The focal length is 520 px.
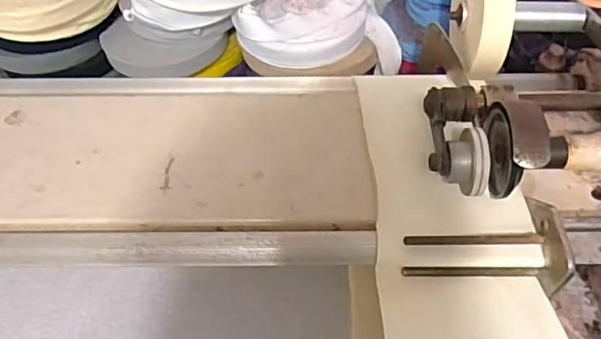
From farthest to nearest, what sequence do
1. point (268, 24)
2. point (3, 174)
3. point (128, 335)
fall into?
1. point (268, 24)
2. point (128, 335)
3. point (3, 174)

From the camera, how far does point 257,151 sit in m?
0.40

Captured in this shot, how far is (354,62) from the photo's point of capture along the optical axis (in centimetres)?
53.4

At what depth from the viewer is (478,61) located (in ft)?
1.31

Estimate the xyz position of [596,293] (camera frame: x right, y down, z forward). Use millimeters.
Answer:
(246, 102, 428)

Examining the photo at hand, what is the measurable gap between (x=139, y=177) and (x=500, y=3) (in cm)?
29.1

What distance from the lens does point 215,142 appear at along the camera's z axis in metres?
0.40

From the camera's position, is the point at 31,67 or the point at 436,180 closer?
the point at 436,180

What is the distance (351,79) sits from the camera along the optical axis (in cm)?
44.8

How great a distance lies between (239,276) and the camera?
451mm

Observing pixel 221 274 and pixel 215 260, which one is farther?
pixel 221 274

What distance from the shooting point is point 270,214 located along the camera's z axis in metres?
0.37

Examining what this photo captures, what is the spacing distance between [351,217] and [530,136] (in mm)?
129

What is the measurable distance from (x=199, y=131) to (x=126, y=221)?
0.295 ft

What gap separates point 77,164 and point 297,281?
0.20 m

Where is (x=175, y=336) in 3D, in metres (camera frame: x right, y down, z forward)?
(-0.100, 0.134, 0.425)

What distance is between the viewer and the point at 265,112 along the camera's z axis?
16.65 inches

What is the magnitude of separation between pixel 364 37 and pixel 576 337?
13.34 inches

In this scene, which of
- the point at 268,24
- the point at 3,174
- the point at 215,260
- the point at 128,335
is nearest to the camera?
the point at 215,260

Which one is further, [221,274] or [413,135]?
[221,274]

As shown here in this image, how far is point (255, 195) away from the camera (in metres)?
0.38

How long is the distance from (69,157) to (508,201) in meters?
0.32

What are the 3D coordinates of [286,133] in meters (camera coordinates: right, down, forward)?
(-0.010, -0.028, 0.407)
